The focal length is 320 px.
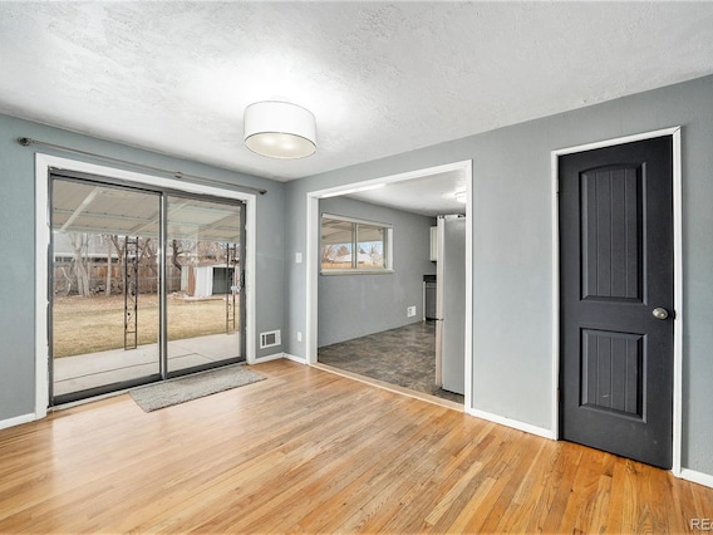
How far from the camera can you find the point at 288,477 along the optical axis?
80.4 inches

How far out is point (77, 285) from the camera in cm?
329

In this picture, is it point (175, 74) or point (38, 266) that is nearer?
point (175, 74)

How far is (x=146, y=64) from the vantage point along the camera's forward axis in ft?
6.53

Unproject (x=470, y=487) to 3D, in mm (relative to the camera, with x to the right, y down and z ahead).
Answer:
(686, 1318, 1910)

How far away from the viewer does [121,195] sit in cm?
351

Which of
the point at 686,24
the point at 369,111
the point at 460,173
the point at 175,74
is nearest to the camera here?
the point at 686,24

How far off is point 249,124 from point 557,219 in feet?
7.84

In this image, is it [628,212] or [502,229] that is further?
[502,229]

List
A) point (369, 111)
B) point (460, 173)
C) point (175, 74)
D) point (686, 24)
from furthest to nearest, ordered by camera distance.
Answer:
point (460, 173) → point (369, 111) → point (175, 74) → point (686, 24)

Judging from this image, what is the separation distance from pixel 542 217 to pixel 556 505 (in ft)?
6.30

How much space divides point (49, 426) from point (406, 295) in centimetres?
574

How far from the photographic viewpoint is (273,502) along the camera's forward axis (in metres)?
1.83

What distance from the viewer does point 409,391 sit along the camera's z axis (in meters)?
3.41

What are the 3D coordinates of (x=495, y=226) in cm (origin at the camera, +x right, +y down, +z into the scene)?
(122, -36, 277)

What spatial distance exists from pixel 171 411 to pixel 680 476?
3861 millimetres

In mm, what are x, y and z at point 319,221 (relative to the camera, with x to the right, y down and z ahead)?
(-566, -723, 5129)

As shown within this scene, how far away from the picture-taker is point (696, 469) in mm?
1912

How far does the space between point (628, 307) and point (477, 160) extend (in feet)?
5.40

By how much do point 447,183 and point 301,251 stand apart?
2.31 m

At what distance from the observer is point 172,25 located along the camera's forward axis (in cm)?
166

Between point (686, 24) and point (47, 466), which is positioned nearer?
point (686, 24)

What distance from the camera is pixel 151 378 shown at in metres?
3.68
